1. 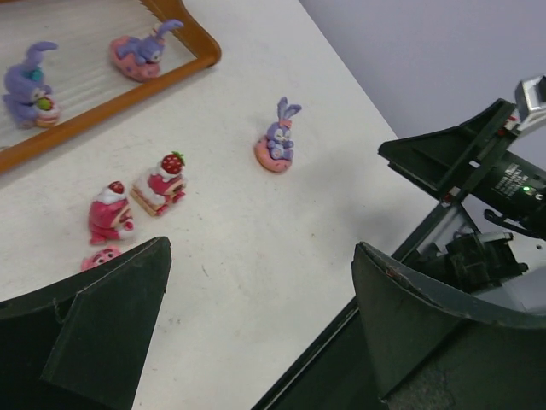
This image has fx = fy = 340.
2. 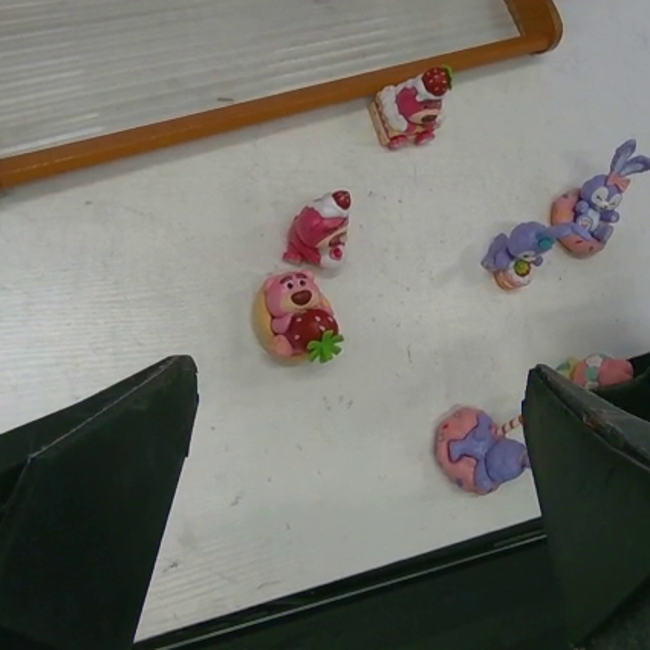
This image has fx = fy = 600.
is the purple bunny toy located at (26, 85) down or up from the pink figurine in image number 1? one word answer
up
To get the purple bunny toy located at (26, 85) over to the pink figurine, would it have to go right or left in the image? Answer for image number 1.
right
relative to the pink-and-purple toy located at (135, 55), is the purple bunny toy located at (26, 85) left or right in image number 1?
left
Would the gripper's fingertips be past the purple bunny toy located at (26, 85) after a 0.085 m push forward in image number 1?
no
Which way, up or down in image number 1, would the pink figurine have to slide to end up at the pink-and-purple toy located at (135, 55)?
up
